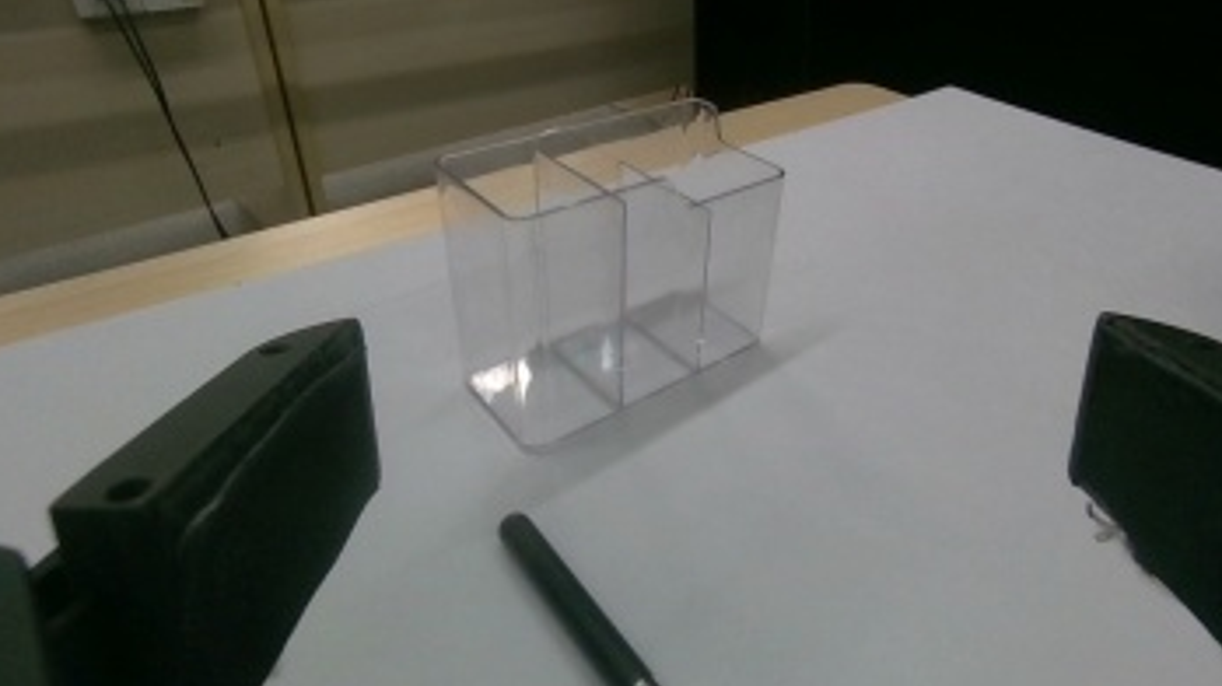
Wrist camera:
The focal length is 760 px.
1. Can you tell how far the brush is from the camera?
8.7 in
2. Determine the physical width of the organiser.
5.3 in
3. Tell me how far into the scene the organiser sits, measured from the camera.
10.7 in
